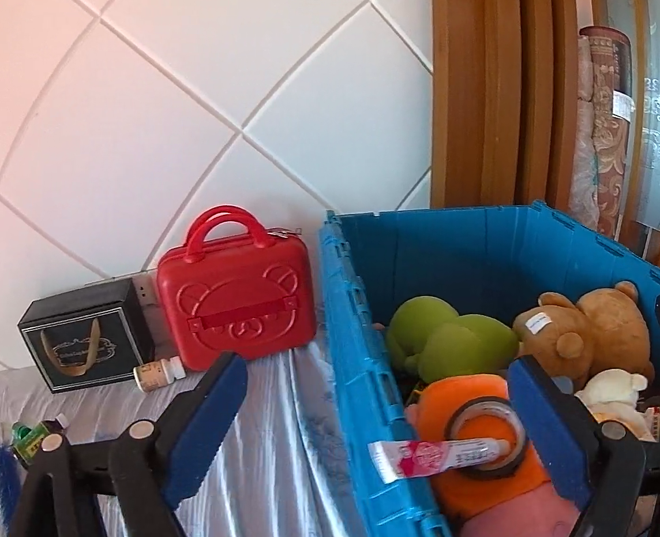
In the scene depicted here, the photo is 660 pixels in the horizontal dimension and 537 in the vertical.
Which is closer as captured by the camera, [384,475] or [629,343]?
[384,475]

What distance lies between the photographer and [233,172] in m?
0.688

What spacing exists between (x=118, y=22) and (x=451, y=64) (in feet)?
2.286

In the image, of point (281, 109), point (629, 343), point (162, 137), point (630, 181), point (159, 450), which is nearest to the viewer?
point (159, 450)

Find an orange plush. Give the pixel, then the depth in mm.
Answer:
(462, 498), 175 mm

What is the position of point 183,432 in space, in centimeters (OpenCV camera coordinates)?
(-3.8, 4.1, 7.8)

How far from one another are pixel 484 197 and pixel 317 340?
20.41 inches

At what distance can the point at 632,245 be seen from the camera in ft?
3.478

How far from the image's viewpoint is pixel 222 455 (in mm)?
478

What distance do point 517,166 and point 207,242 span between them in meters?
0.757

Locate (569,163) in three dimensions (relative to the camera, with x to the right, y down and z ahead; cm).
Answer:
(67.9, -30.4, 81.7)

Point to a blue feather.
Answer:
(7, 474)

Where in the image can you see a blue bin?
(353, 330)

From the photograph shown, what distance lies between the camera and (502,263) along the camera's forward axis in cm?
60.7

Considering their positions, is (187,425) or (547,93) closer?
(187,425)

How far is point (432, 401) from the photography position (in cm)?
22.6

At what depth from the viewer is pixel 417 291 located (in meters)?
0.612

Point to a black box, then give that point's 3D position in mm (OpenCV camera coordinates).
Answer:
(82, 342), at (-491, 144, 561)

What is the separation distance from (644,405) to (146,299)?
0.851 meters

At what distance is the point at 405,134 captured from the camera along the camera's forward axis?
786 mm

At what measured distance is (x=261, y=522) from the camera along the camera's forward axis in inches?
14.72

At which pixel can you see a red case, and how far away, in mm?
(237, 307), 616 mm

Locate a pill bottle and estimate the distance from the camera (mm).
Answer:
(160,375), 599 mm
